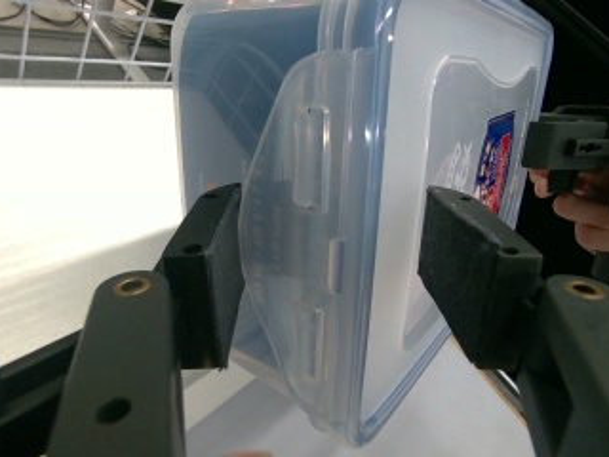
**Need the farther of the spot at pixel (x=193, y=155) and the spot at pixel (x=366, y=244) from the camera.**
The spot at pixel (x=193, y=155), by depth.

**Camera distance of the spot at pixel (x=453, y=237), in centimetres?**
It's about 9.4 cm away.

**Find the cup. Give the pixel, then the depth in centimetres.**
I can't find the cup in this picture.

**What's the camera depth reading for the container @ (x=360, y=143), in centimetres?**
Depth: 9.9 cm.

